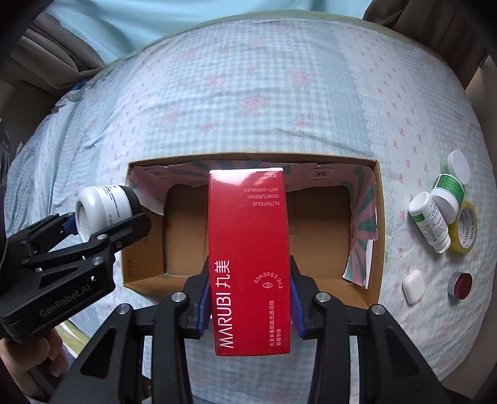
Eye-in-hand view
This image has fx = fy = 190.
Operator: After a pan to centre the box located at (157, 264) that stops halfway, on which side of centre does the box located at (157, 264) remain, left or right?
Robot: left
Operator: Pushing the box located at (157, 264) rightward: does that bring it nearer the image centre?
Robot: yes
